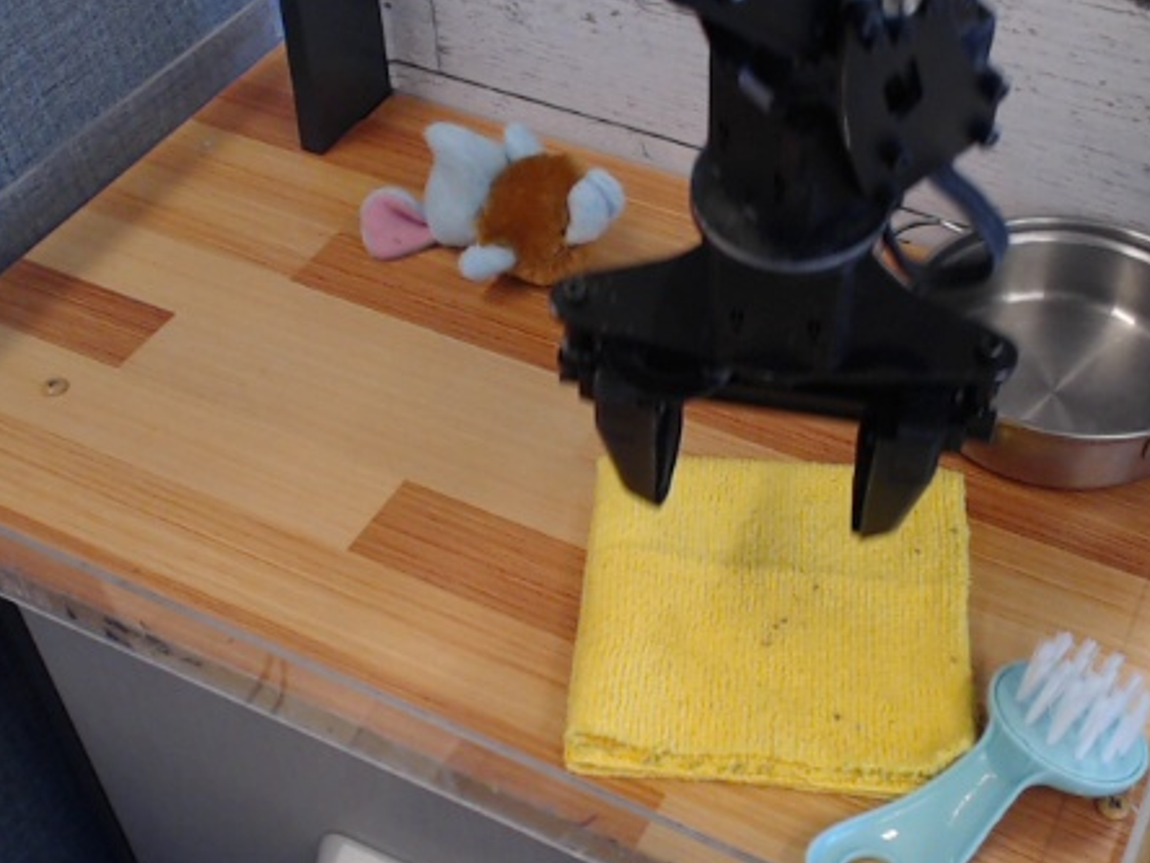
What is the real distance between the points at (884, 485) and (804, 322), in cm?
5.9
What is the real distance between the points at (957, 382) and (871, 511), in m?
0.041
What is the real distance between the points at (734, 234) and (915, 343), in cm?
6.1
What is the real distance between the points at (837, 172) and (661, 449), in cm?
11.2
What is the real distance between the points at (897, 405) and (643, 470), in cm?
6.5
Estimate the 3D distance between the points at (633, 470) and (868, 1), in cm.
16.6
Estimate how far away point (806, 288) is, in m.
0.315
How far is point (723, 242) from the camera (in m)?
0.299
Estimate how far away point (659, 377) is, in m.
0.359
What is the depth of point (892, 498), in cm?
37.1
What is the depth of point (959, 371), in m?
0.337
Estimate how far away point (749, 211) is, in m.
0.303
